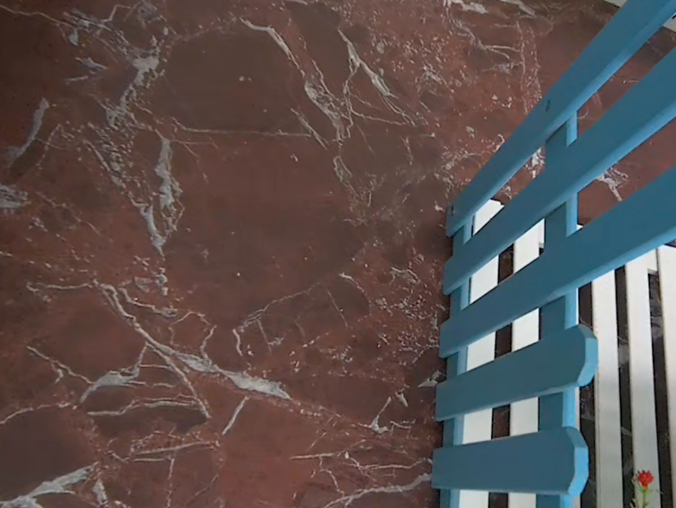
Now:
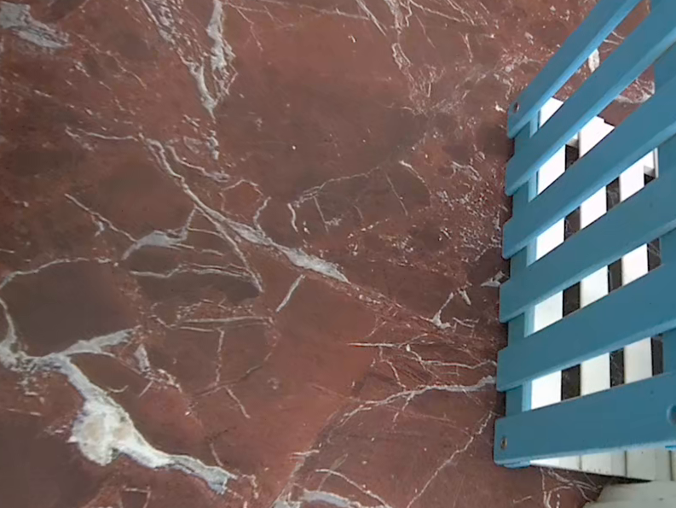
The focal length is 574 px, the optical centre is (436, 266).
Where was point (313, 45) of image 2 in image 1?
[257, 170]
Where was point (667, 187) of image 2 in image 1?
[544, 354]
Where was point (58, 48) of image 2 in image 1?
[18, 207]
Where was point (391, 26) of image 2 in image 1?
[333, 140]
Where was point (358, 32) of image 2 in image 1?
[300, 150]
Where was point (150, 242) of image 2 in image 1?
[105, 382]
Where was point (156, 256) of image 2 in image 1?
[111, 395]
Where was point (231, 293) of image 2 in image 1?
[180, 422]
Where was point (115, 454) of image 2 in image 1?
out of view
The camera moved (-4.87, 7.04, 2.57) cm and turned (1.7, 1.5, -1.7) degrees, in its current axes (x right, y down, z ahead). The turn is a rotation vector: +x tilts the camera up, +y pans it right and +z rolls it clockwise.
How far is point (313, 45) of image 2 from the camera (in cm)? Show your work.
In image 1: (257, 170)
Lens distortion: small, but non-square pixels can throw off triangulation
Depth by eye ≈ 33.1 cm
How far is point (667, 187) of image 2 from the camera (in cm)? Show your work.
In image 1: (544, 354)
Lens distortion: small
With the camera's turn undone = (544, 354) rotated by (-1.7, -1.5, 1.7) degrees = (526, 374)
Shift in y = 374 − 187 = 187 px
Pixels from centre = 374 − 266 = 108 px
Depth = (focal length × move down − pixels from centre × move ahead) ÷ shift = (574 × 7.04 − 108 × 2.57) ÷ 187 = (4040.96 − 277.56) ÷ 187 = 3763.4 ÷ 187 = 20.1 cm
